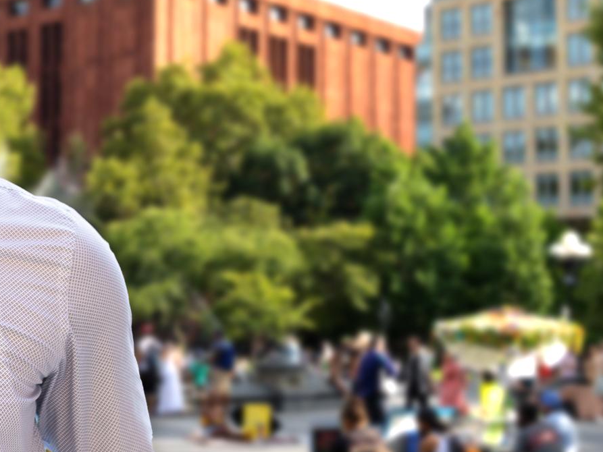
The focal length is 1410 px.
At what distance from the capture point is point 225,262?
5025 cm

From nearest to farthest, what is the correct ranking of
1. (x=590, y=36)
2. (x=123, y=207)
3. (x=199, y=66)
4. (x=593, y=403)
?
(x=590, y=36), (x=593, y=403), (x=123, y=207), (x=199, y=66)

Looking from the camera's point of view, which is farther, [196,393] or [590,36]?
[196,393]

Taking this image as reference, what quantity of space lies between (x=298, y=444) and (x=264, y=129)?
140ft

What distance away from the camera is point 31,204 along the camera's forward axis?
84.3 inches

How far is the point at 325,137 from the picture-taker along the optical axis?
65.2m

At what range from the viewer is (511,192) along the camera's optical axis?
215 feet

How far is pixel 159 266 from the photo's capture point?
49.2 metres

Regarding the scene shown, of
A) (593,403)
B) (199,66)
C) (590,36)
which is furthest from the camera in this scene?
(199,66)

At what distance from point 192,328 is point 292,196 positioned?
32.4 ft

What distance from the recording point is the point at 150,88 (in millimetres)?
65262

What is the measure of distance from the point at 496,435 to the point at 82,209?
127 feet

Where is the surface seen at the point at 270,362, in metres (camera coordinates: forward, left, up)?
(33.29, 0.74, -3.20)

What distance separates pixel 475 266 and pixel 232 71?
15.2m

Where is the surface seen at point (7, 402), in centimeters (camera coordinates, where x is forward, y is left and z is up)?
(193, 40, -24)

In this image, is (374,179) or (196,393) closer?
(196,393)

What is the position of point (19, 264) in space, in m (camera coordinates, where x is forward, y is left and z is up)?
(2.05, 0.41, -0.06)

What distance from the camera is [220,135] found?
65094 millimetres

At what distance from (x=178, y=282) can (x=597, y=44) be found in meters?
29.4

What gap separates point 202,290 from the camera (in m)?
50.9

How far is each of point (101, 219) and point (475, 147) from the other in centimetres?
1894

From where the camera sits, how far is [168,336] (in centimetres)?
5268

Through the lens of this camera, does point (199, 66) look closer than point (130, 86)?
No
